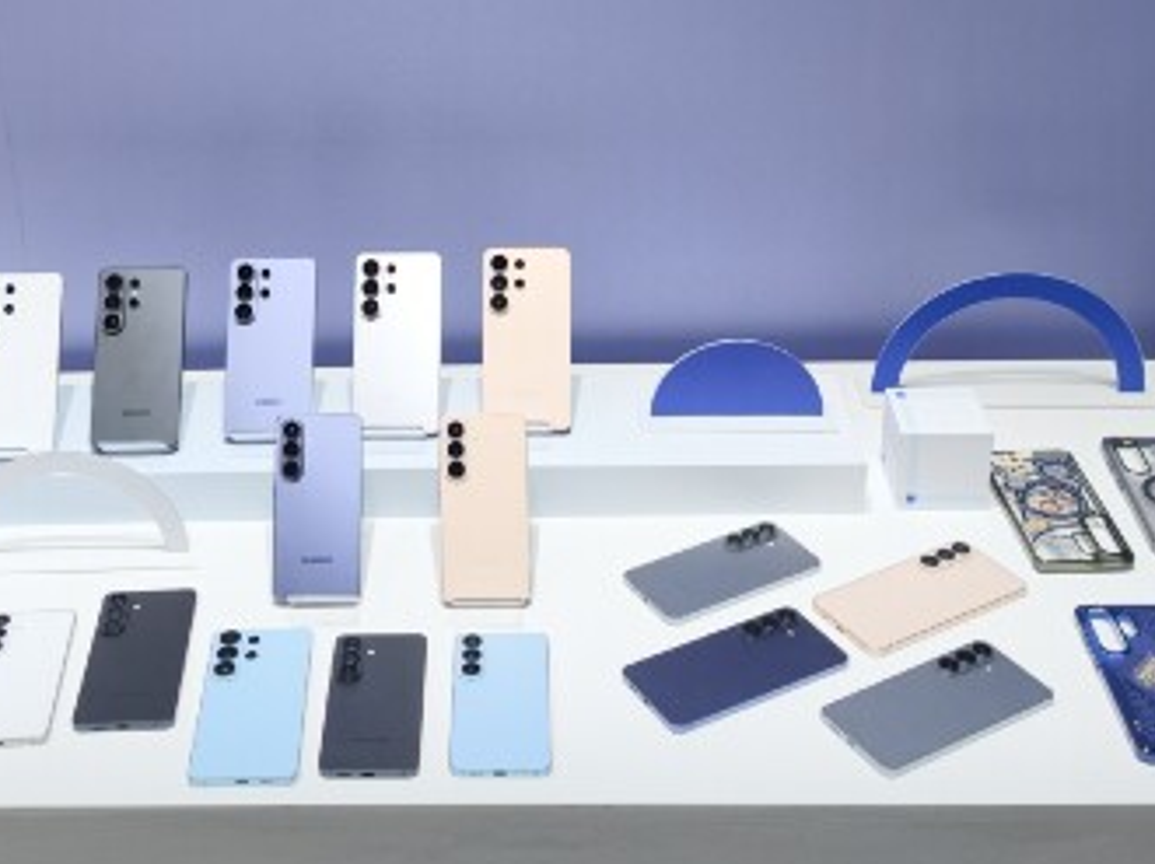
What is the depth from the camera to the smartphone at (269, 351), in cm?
158.0
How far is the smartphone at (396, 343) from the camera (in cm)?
158.1
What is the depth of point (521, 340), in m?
1.575
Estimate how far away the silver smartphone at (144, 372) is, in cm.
157.0
